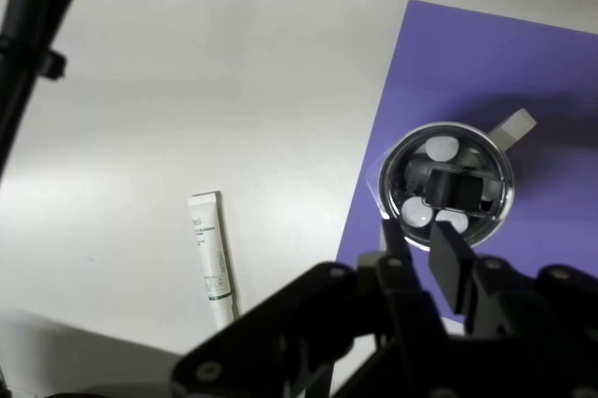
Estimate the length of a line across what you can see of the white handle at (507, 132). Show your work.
Real size ≈ 3.0 cm
Opposite edges: (495, 143), (530, 115)
Size in pixels = √((530 - 495)² + (143 - 115)²) = 45 px
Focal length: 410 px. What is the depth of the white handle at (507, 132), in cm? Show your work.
Distance = focal length · real size / size in pixels = 410 · 3.0 / 45 = 27.3 cm
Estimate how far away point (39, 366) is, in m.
0.53
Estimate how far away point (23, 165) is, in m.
0.49
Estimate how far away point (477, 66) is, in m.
0.34
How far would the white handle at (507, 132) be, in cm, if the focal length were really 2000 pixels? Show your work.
Distance = focal length · real size / size in pixels = 2000 · 3.0 / 45 = 133.3 cm
